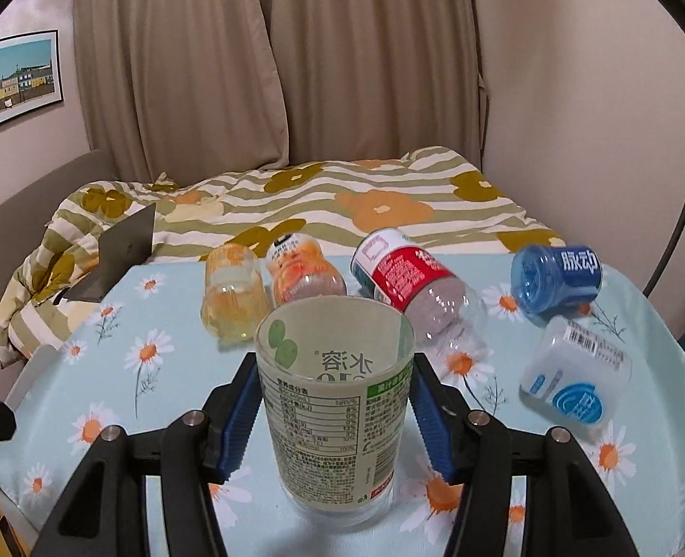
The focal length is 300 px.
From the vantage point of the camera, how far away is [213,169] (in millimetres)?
1403

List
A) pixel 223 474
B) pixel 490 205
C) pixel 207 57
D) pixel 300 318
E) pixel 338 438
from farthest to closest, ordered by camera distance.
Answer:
pixel 207 57 > pixel 490 205 > pixel 300 318 > pixel 338 438 > pixel 223 474

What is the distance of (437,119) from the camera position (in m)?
1.338

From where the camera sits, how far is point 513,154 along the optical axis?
1006 millimetres

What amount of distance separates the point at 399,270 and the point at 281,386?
0.514 feet

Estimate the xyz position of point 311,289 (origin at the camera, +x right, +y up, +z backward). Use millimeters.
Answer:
(-24, -8, -227)

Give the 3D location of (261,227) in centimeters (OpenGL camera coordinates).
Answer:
(-23.7, 14.9, -83.6)

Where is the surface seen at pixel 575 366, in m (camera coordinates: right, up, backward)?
(0.147, -0.054, -0.137)

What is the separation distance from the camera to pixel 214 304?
22.4cm

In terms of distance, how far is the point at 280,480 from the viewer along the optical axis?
151mm

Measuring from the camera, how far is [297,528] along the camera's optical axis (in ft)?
0.409

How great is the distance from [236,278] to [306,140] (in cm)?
133.4

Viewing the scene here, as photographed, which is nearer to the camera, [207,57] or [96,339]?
[96,339]

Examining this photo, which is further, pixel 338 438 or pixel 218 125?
pixel 218 125

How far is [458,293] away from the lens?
209mm

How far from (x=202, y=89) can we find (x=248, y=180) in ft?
1.965

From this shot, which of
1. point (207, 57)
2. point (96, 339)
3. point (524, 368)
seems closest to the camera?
point (524, 368)

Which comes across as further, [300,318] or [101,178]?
[101,178]

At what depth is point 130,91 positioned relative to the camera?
1054mm

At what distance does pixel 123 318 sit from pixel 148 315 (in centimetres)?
4.2

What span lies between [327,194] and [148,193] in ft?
3.300

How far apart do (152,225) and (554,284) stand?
101.1 cm

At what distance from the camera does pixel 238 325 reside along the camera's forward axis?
240mm
